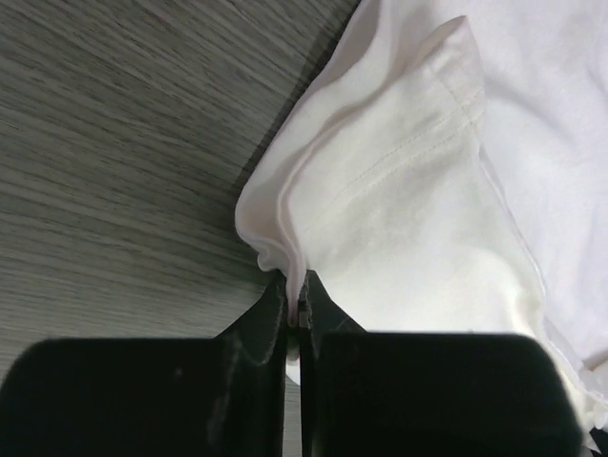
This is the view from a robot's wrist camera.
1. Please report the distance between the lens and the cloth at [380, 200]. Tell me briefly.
Approximately 0.154m.
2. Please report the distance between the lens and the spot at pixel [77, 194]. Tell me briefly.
Approximately 0.107m.
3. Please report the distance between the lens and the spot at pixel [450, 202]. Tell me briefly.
Approximately 0.169m.
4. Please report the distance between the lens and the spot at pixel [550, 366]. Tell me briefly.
Approximately 0.033m.
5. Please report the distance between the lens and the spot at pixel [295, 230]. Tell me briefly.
Approximately 0.139m.
